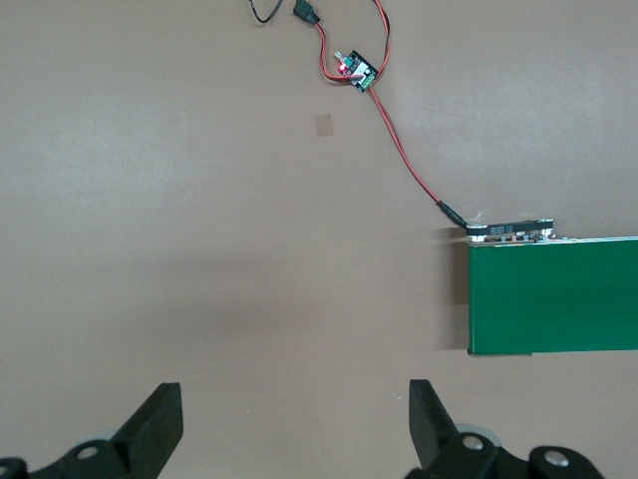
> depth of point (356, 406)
Looks like 621 millimeters.
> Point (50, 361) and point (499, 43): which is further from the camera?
Point (50, 361) is the farther one.
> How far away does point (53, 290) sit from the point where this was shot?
Its depth is about 630 millimeters.
